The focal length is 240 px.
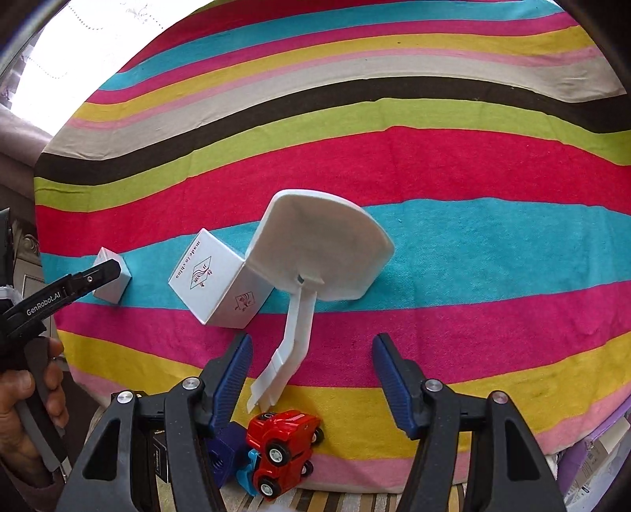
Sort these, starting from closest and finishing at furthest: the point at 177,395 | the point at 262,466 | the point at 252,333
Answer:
the point at 177,395, the point at 262,466, the point at 252,333

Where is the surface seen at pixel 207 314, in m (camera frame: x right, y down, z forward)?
(-0.049, 0.020, 0.107)

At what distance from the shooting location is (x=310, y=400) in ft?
0.393

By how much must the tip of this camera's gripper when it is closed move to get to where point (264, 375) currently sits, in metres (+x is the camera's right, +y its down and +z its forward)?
(-0.025, 0.017, -0.015)

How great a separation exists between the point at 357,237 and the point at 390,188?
61 millimetres

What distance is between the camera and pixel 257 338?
5.47 inches

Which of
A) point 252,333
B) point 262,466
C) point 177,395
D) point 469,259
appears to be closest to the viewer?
point 177,395

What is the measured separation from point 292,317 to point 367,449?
85mm

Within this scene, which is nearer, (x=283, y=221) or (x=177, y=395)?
(x=177, y=395)

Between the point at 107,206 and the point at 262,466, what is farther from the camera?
the point at 107,206

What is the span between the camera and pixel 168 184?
20.9 cm

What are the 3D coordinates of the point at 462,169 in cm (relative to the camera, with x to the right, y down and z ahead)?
(9.7, -6.5, 12.4)

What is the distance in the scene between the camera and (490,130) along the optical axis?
0.123m

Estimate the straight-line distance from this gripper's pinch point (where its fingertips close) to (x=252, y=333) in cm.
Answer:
3.8

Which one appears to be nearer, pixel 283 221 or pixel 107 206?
pixel 283 221

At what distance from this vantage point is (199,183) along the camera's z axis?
0.194 m

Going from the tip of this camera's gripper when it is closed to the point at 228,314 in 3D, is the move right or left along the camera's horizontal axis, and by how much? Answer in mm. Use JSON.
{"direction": "left", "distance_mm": 44}

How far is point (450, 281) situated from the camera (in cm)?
11.2

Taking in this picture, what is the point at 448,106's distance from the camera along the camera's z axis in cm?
13.9

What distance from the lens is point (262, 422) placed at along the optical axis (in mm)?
102

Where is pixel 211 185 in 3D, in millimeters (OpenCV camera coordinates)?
(-85, -74, 188)

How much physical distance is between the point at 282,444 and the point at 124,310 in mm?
206

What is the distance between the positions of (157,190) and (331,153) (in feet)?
0.616

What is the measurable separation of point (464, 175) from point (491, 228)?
38 mm

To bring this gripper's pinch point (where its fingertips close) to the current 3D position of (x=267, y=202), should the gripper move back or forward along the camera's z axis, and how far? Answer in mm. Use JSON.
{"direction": "forward", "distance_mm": 33}

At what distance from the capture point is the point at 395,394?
0.079 metres

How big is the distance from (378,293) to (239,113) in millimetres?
226
